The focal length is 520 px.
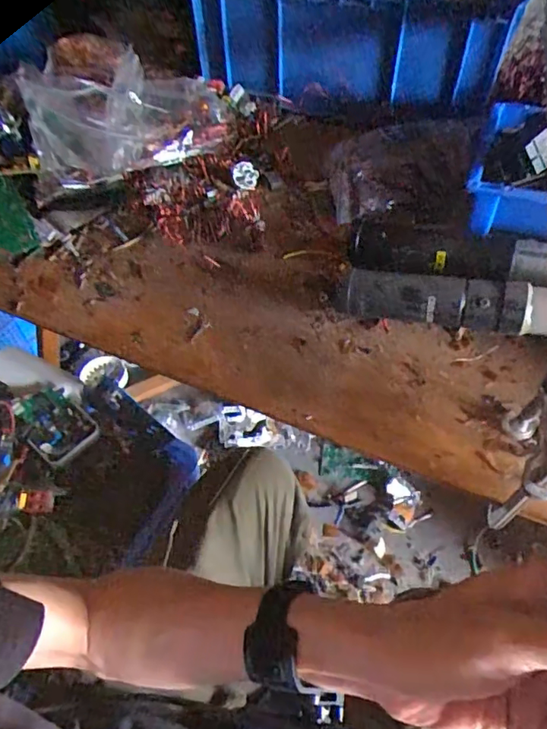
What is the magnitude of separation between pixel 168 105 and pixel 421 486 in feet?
3.13

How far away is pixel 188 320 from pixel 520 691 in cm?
49.0

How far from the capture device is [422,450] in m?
0.52

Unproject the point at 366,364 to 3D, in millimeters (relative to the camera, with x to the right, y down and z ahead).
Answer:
(105, 0, 586)

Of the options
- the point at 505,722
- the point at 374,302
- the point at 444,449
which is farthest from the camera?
the point at 374,302

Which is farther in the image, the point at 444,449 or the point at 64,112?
the point at 64,112

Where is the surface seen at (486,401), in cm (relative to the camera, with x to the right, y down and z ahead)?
(22.2, 3.8, 54.3)

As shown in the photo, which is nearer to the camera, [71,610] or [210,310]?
[71,610]

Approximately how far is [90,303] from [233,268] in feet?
0.62

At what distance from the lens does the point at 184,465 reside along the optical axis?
937mm

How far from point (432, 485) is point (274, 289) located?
768mm

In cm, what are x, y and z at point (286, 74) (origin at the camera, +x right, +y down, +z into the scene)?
(2.4, -55.4, 99.4)

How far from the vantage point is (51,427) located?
0.86 meters

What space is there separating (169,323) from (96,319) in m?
0.09

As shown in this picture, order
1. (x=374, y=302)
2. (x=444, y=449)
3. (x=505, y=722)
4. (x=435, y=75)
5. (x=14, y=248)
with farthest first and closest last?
(x=435, y=75) > (x=14, y=248) > (x=374, y=302) > (x=444, y=449) > (x=505, y=722)

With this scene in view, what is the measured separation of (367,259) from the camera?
0.66 metres

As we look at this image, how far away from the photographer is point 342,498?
1.25 meters

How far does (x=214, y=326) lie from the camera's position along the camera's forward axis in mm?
627

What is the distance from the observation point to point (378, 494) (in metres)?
1.25

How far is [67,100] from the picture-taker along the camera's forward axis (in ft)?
2.04

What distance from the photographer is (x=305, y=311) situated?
2.080ft

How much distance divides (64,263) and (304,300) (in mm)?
325

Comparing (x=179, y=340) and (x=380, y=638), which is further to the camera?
(x=179, y=340)
